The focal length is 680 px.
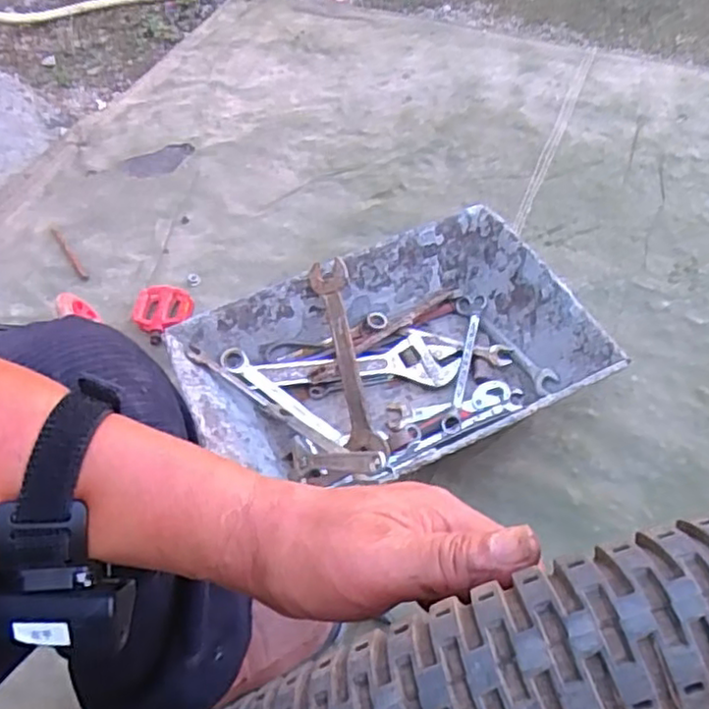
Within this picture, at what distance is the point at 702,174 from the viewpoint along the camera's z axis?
106.3 centimetres

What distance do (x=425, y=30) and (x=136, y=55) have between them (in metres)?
0.671

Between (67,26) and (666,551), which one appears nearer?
(666,551)

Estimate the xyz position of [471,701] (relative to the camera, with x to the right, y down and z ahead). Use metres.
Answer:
(0.033, 0.098, 0.192)

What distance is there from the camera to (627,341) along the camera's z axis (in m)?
0.908

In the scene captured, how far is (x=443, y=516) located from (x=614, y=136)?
1030 mm

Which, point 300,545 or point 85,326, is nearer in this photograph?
point 300,545

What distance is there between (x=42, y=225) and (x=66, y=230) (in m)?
0.052

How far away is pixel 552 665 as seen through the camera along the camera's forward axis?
0.623 feet

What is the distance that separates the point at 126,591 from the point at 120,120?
3.954 feet

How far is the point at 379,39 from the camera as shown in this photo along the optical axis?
1.348 metres

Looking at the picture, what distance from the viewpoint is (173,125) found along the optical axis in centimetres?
130.1

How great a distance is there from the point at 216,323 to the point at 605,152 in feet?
2.286

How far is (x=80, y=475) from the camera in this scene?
0.935 ft

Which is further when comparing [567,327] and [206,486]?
[567,327]

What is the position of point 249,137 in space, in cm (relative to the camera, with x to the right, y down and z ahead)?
(-19.2, -39.7, 124.2)

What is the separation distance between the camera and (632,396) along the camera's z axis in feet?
2.801

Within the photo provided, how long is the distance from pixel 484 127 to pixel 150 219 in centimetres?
59.6

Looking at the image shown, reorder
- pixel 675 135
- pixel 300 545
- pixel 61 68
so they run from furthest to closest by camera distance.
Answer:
pixel 61 68, pixel 675 135, pixel 300 545

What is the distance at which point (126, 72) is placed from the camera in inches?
58.73

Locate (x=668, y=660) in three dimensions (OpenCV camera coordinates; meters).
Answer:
(0.086, 0.084, 0.186)

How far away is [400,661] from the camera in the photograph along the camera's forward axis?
20.8 centimetres

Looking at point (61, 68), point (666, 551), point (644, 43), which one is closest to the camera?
point (666, 551)
